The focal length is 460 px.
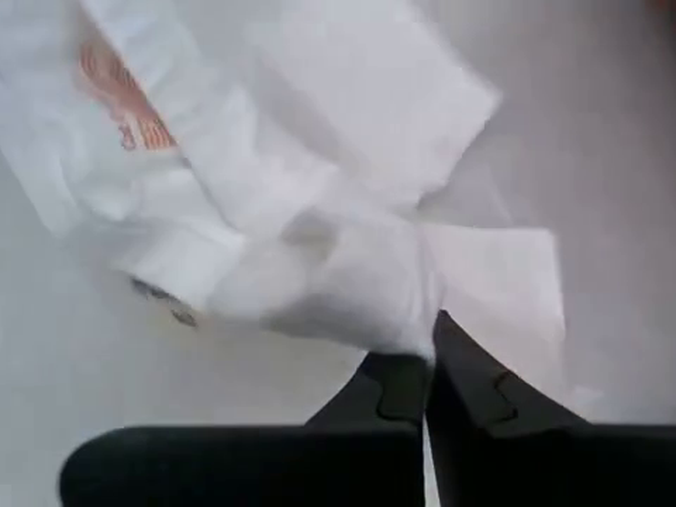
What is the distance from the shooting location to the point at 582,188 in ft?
0.982

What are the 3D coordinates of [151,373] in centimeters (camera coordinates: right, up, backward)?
(-10.3, -6.7, -26.1)

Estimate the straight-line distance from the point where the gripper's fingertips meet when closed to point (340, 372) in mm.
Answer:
170

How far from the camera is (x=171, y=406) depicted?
25.9 cm

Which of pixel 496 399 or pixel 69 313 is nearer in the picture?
pixel 496 399

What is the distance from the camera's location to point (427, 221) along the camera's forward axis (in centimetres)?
28.7

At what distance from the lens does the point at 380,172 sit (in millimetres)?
286

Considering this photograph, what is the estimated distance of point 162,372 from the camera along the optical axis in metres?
0.261

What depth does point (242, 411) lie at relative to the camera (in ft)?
0.857

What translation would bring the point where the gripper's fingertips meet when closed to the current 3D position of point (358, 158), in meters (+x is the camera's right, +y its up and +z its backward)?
(-0.006, 0.079, -0.178)

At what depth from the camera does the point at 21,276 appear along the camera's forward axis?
0.263 m

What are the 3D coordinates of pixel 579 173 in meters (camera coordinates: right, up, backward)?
(0.167, 0.055, -0.301)

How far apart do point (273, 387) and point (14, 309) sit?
14.6 centimetres

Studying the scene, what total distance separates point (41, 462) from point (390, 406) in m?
0.264

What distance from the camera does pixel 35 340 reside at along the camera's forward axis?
0.850 feet

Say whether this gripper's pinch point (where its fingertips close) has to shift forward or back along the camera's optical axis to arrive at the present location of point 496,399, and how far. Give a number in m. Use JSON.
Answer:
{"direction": "back", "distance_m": 0.045}

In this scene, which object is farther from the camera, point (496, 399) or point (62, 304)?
point (62, 304)

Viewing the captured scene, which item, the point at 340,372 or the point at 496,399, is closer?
the point at 496,399

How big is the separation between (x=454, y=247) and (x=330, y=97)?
12.3cm

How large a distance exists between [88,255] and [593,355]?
1.030ft

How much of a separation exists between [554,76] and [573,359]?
19.6 cm

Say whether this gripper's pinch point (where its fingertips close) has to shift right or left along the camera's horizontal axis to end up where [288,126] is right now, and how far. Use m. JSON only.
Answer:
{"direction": "left", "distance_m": 0.050}

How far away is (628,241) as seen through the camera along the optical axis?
0.972ft

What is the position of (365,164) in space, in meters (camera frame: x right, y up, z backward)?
(0.018, 0.056, -0.286)

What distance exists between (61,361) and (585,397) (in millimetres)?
310
